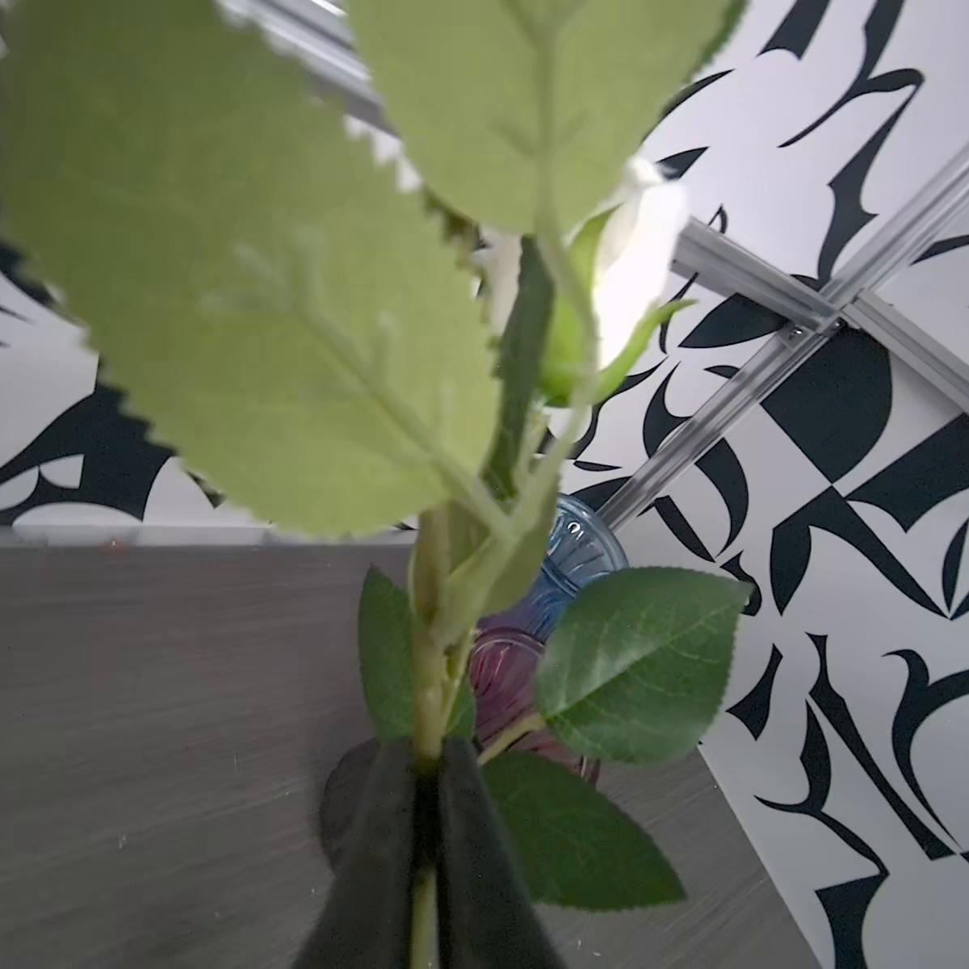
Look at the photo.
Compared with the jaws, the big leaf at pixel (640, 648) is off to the right.
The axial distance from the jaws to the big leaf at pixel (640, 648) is 0.050m.
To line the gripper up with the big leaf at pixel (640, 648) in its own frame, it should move 0.062m right and 0.022m down.
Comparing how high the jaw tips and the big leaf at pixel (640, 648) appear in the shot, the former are lower.
